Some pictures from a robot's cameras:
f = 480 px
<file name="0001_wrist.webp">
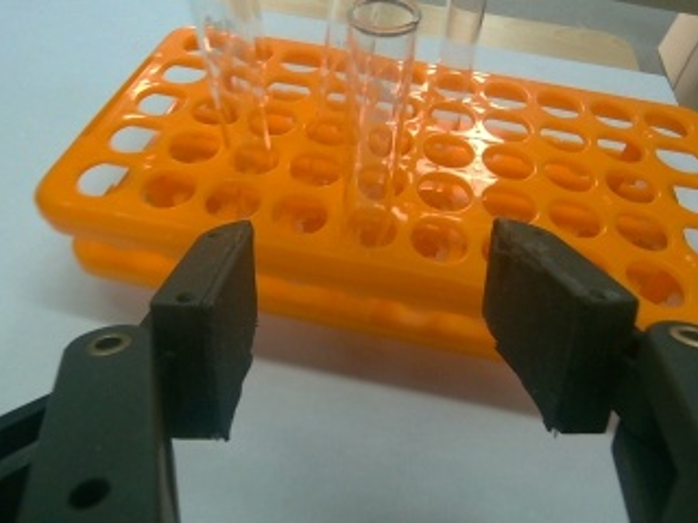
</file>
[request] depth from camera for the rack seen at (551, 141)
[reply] 190 mm.
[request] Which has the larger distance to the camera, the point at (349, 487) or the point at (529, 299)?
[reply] The point at (349, 487).
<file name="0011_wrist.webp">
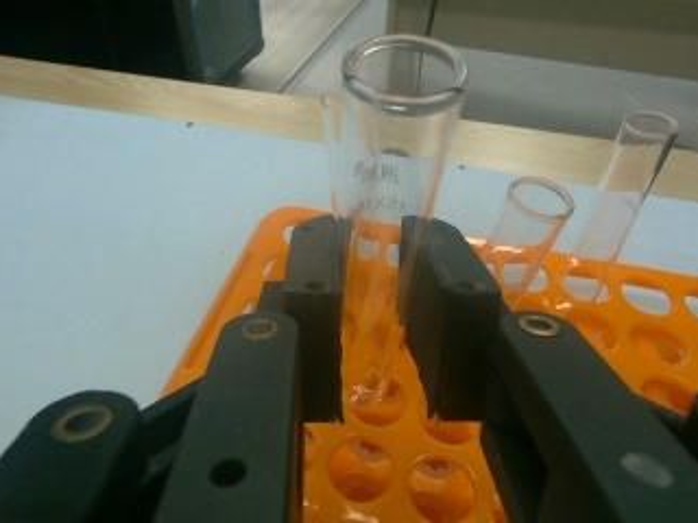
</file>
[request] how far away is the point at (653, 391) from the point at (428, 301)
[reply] 116 mm.
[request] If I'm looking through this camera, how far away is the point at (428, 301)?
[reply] 86 mm.
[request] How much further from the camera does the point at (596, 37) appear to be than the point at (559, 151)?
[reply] 847 mm.
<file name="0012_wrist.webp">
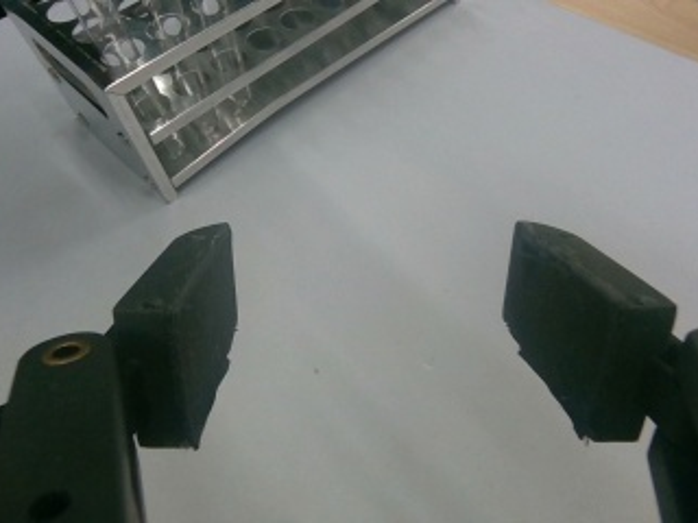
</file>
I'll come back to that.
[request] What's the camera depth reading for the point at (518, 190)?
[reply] 238 mm.
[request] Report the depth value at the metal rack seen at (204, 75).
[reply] 222 mm.
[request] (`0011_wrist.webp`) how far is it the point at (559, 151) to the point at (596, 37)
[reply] 1083 mm.
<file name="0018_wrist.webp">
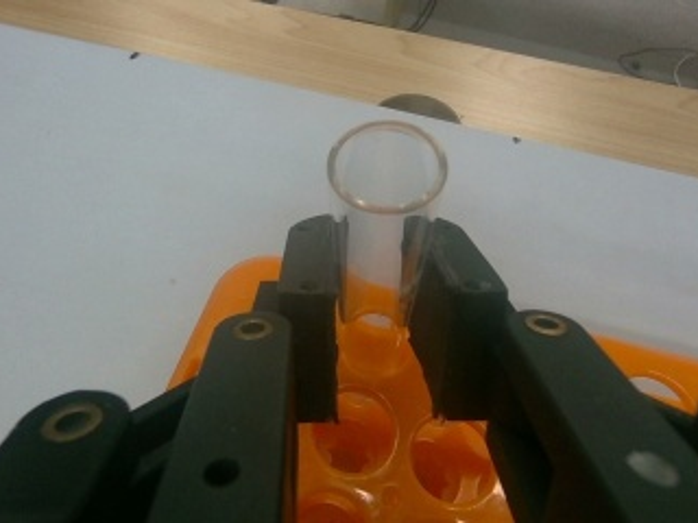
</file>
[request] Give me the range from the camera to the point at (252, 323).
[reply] 74 mm.
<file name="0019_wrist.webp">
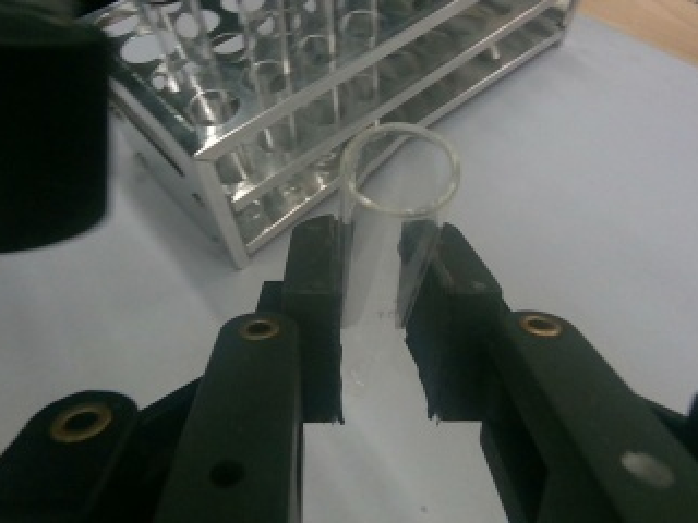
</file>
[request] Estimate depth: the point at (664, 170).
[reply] 237 mm.
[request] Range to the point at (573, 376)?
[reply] 64 mm.
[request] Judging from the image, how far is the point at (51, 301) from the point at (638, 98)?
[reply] 318 mm.
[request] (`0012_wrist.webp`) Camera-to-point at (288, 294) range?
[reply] 213 mm.
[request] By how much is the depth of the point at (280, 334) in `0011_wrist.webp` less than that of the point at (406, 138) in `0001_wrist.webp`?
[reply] 110 mm.
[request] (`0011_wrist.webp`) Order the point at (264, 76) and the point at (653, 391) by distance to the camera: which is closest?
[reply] The point at (653, 391).
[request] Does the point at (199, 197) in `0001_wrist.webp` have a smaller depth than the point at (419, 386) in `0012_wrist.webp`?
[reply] Yes.
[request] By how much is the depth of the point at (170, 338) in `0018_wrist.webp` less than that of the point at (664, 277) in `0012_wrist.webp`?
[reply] 43 mm.
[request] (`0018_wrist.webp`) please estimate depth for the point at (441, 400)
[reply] 83 mm.
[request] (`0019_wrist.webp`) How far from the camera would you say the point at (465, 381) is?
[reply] 81 mm.
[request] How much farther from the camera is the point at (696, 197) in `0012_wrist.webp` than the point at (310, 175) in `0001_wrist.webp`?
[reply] 62 mm.
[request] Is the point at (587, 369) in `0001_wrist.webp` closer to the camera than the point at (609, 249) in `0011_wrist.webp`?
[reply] Yes.
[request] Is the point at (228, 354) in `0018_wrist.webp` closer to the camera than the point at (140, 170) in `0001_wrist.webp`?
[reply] Yes.
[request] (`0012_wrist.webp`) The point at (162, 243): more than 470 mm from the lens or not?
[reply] No.
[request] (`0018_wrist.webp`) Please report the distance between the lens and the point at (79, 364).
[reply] 158 mm.
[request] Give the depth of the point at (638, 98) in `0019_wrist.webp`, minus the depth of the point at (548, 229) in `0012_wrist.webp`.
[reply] 169 mm.
